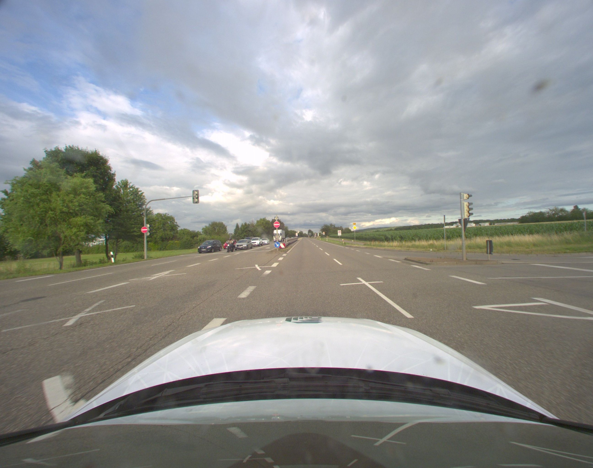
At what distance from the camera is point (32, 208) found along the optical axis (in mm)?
17041

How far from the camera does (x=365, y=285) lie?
6.89 meters

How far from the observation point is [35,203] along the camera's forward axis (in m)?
16.7

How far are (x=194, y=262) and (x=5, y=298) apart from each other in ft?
29.7

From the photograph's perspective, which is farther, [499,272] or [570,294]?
[499,272]

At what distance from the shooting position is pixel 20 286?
959 cm

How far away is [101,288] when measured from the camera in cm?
782

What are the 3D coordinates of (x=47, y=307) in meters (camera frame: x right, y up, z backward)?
(-6.31, -1.84, -5.52)

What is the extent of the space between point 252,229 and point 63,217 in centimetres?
5339

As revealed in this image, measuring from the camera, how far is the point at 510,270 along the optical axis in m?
9.28

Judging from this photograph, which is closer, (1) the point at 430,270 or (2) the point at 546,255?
(1) the point at 430,270

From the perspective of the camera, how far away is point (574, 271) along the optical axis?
8.91 meters

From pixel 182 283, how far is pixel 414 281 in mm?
8021

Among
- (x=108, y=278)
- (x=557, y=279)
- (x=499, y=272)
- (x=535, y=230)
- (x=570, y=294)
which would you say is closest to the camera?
(x=570, y=294)

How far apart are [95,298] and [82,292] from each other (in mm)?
1804

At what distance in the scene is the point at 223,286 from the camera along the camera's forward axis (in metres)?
7.11

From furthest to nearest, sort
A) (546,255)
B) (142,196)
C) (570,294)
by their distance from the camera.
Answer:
1. (142,196)
2. (546,255)
3. (570,294)

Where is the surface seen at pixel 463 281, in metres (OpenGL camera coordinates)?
(5.37, -1.59, -7.31)

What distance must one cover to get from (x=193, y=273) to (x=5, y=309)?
5.23 metres

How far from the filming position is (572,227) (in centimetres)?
2713

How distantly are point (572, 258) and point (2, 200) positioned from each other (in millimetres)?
44934

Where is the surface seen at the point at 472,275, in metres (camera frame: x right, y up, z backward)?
(6.47, -1.61, -8.38)

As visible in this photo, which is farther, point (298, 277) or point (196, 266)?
point (196, 266)
